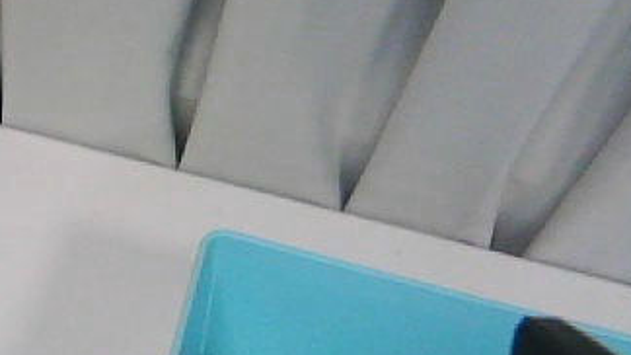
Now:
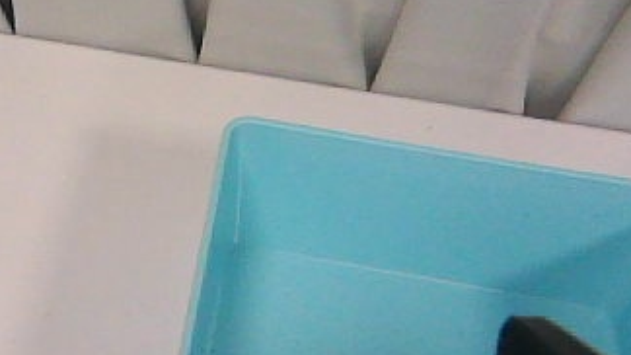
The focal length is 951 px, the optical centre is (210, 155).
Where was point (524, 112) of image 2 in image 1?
[491, 246]
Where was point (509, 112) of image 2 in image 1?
[476, 245]
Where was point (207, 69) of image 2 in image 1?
[187, 176]
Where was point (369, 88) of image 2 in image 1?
[342, 209]
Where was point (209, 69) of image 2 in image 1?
[189, 176]
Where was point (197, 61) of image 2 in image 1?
[178, 167]
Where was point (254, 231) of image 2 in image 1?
[221, 341]
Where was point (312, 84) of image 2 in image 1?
[288, 199]
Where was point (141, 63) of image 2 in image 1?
[123, 163]
